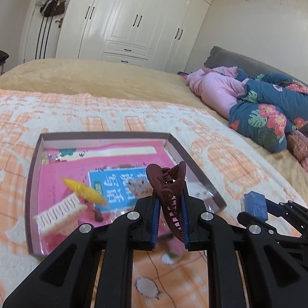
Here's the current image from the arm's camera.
Seen from the camera, the white comb clip @ x=59, y=211 lies at a depth of 155mm.
Seen from the camera, the yellow clip @ x=84, y=190 lies at a depth of 192mm.
Seen from the camera, the pink pompom @ x=175, y=245 lies at a depth of 177mm.
Seen from the camera, the spot at pixel x=142, y=261 lies at a depth of 170mm.
